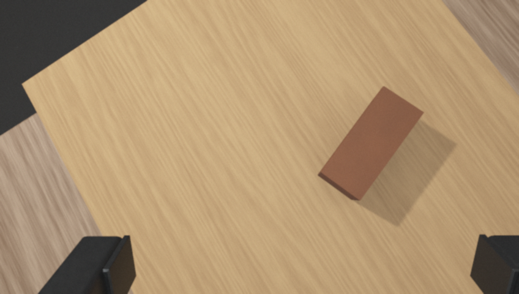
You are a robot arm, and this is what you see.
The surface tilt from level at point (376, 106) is 0°.
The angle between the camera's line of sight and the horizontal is 80°.
